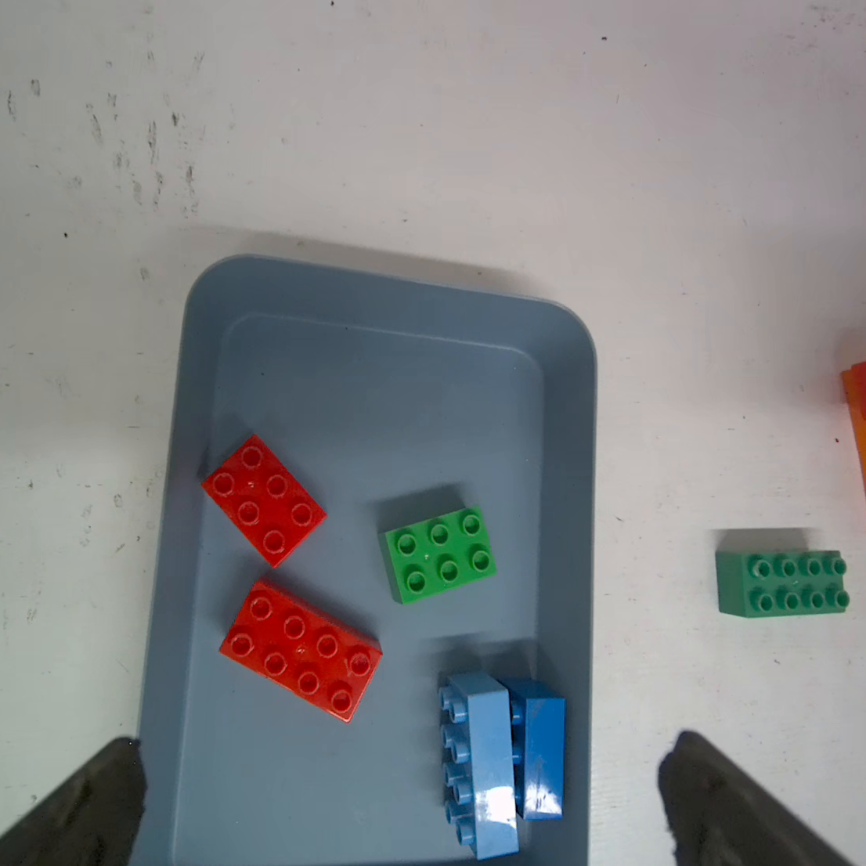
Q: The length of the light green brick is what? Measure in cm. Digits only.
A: 4.9
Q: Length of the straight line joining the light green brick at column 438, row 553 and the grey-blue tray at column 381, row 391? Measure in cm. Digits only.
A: 8.2
